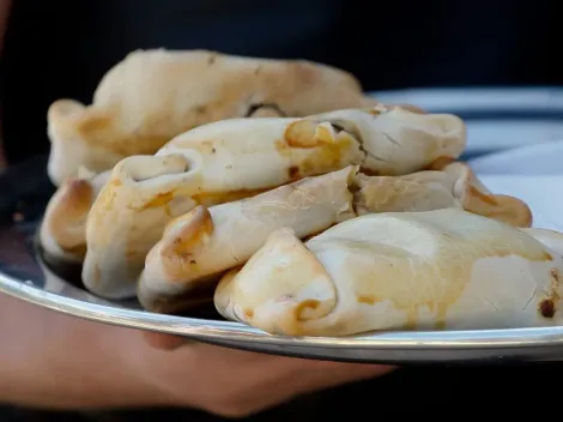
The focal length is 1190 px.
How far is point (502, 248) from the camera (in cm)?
38.2
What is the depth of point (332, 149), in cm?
42.3
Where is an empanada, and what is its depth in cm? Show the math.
Pixel: (300, 213)
Opposite edges: (145, 264), (522, 203)
Apparent span = √((522 − 145)² + (264 − 203)²) = 382 px
Actual span ≈ 13.0 cm
Depth = focal length × actual span / apparent span = 1190 × 13.0 / 382 = 40.5 cm
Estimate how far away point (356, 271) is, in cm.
36.7
